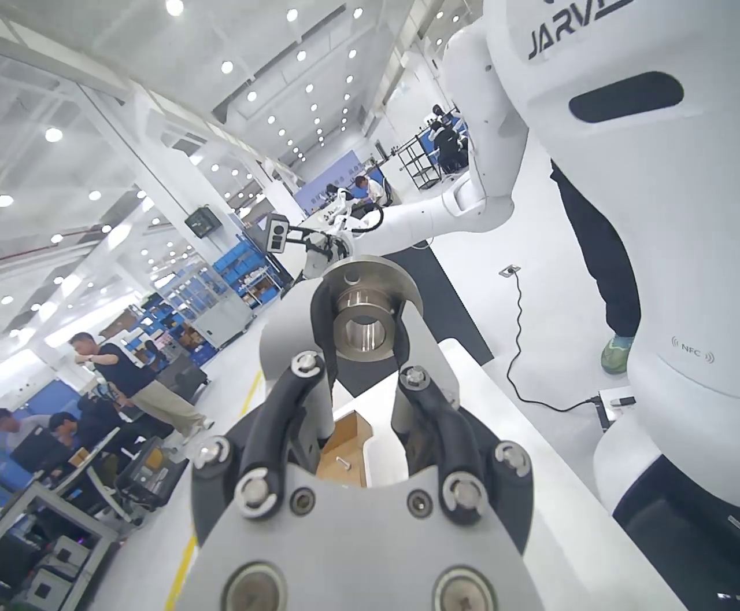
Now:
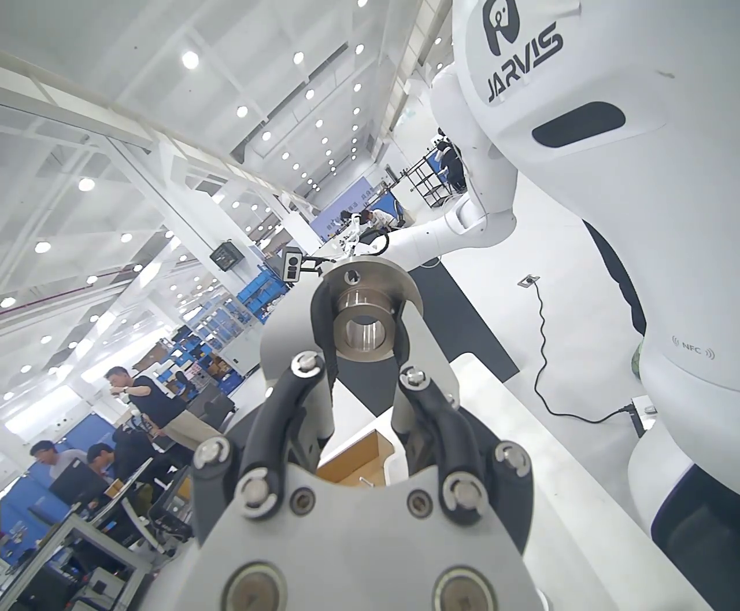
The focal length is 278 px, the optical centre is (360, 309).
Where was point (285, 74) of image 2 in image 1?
[277, 31]
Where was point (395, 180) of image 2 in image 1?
[385, 158]
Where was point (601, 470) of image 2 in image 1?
[564, 456]
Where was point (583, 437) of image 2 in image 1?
[548, 424]
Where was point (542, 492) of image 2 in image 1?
hidden
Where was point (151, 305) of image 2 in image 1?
[120, 270]
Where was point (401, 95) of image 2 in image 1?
[397, 68]
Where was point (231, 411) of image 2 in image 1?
[203, 383]
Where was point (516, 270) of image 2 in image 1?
[498, 260]
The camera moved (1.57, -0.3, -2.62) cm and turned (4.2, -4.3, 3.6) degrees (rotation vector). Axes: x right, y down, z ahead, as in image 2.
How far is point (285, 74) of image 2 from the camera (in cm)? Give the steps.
Match in image 1: (277, 31)
Lens distortion: too large to triangulate
Depth ≈ 433.8 cm
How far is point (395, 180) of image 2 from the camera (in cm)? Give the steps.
Match in image 1: (385, 158)
Lens distortion: small
Corrected for the turn = (385, 158) rotated by (-4.2, 4.3, -3.6) degrees = (396, 180)
Shift in x = 396 − 395 = 1 px, too small to triangulate
Depth ≈ 673.0 cm
